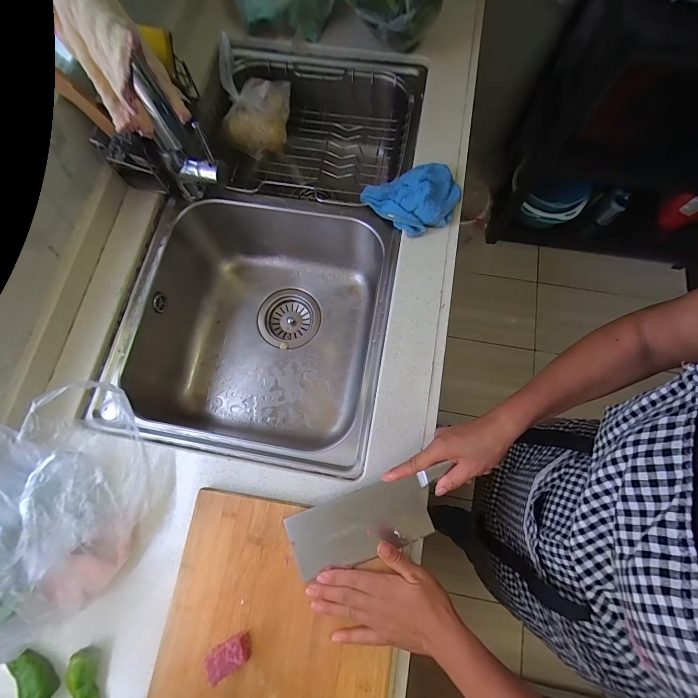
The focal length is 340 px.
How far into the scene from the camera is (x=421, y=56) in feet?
2.650

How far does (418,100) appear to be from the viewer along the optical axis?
0.747 metres

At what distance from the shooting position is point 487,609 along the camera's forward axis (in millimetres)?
1153

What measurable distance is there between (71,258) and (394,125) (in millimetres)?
701

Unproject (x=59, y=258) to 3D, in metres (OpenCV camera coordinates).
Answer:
(-0.452, -0.142, 0.530)

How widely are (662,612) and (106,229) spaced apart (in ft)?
2.652

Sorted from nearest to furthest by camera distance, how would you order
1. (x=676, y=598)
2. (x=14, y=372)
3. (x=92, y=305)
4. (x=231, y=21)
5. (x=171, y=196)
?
1. (x=676, y=598)
2. (x=14, y=372)
3. (x=92, y=305)
4. (x=171, y=196)
5. (x=231, y=21)

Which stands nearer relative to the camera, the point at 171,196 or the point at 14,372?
the point at 14,372

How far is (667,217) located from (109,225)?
6.420ft

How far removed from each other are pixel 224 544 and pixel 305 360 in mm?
383

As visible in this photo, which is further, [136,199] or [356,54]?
[356,54]

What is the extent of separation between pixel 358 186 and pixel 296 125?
0.752 feet

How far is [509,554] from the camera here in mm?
478

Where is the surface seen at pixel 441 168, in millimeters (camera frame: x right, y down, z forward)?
(159, -311, 582)

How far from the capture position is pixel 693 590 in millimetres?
192

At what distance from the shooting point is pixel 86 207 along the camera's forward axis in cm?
55.8

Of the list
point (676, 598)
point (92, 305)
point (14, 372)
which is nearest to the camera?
point (676, 598)

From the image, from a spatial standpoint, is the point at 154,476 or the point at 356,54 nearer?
the point at 154,476

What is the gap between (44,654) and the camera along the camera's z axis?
0.427 meters

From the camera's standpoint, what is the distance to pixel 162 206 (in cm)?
63.3

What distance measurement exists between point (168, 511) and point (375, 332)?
398 millimetres

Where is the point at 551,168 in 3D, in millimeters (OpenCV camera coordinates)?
(672, -599, 1127)

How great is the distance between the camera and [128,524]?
427 mm
